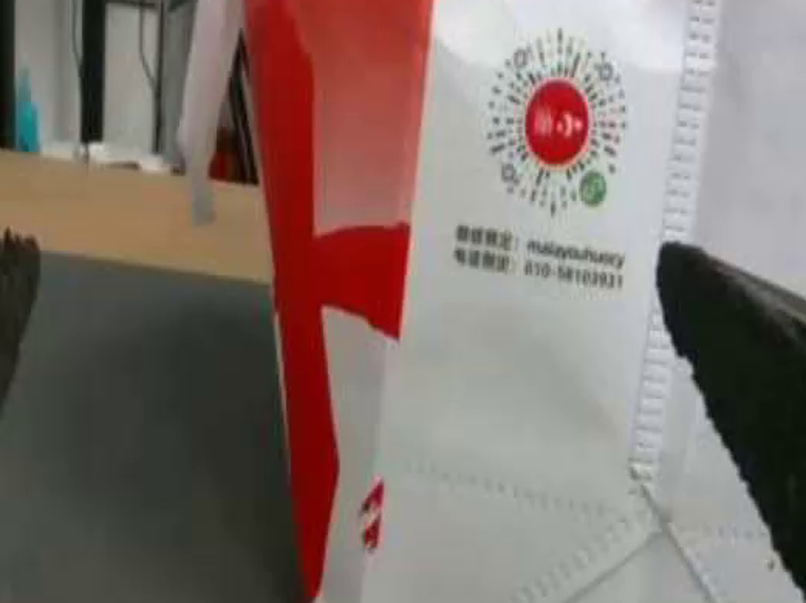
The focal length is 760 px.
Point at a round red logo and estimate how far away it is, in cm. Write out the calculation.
Pixel: (557, 119)
Edge pixels: (525, 122), (591, 122)
Apparent size = 591 − 525 = 66 px
Actual size ≈ 2.2 cm
Depth = focal length × actual size ÷ apparent size = 760 × 2.2 ÷ 66 = 25.3 cm
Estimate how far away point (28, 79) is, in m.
1.173
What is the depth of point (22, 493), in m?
0.407
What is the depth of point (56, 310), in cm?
57.2
